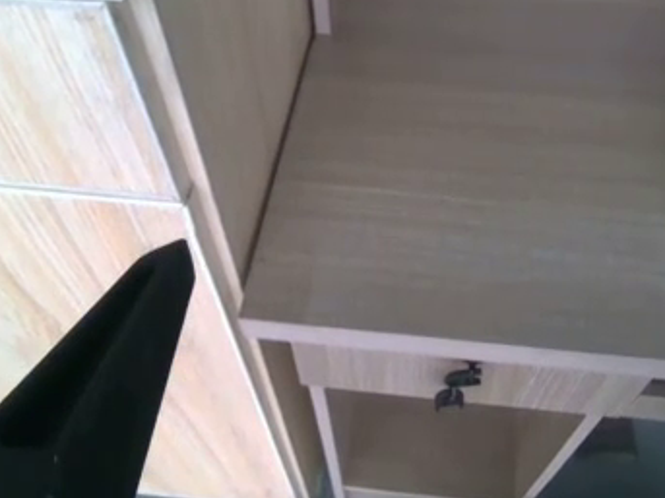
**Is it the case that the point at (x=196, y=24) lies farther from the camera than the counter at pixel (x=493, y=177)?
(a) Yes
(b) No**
b

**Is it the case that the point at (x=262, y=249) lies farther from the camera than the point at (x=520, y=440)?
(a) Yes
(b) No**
b

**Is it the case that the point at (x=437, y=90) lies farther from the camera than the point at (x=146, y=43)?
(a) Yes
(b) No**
a

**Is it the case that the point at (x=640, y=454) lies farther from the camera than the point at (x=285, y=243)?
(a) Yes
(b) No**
a

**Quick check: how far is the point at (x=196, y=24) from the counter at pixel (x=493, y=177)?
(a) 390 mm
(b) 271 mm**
b

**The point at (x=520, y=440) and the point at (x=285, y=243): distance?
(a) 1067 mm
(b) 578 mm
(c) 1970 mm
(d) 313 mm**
b

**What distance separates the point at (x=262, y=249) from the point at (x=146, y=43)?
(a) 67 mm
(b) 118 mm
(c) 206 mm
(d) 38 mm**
c

